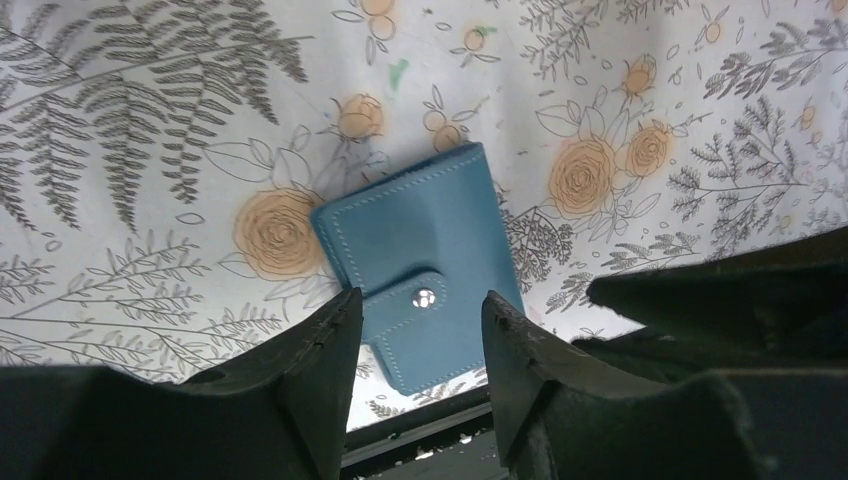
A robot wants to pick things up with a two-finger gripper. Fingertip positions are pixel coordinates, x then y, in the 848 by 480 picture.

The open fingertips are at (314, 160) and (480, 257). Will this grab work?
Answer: No

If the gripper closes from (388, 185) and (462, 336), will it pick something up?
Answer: No

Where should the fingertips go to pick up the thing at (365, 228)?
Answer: [[342, 316], [513, 238]]

